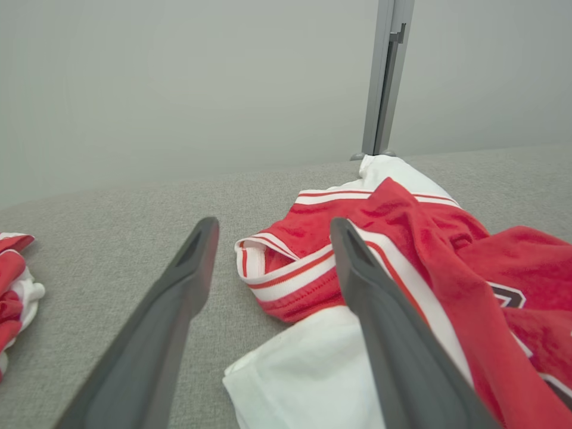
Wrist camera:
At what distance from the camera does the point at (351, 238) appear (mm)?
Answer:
91
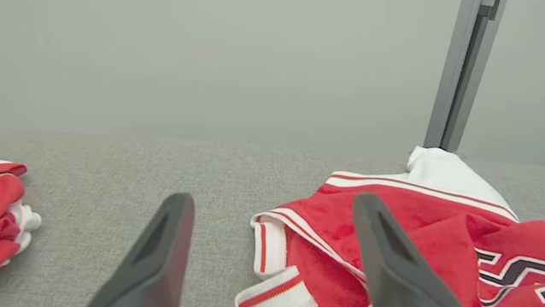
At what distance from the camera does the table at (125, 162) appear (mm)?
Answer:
387
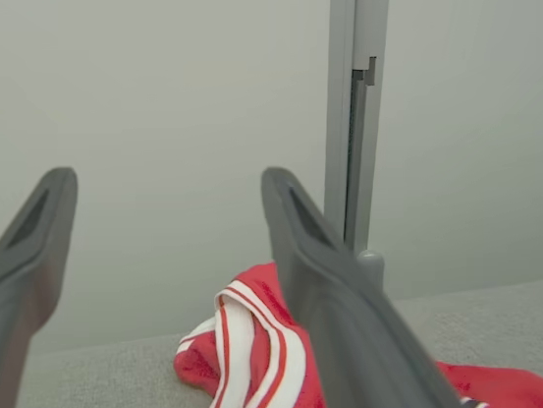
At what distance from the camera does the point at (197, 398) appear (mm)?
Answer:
308
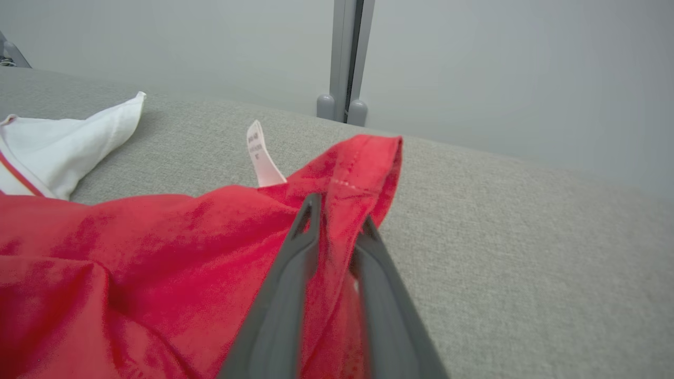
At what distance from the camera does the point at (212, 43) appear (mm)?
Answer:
512
